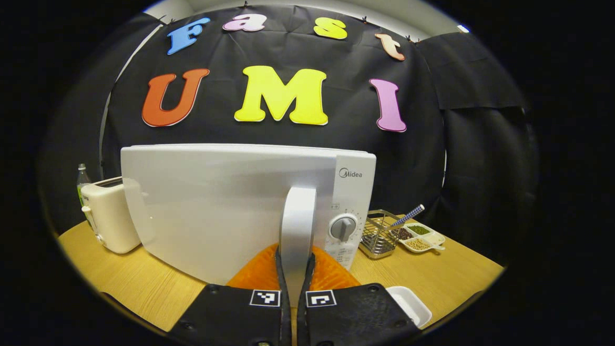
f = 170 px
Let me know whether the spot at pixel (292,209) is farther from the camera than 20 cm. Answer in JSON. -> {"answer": false}
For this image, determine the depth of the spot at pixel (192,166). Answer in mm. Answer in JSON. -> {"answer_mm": 132}
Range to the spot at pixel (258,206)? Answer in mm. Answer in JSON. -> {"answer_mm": 139}
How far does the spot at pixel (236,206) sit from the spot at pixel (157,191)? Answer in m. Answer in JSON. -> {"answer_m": 0.108}
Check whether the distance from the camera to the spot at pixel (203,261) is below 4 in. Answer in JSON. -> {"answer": false}
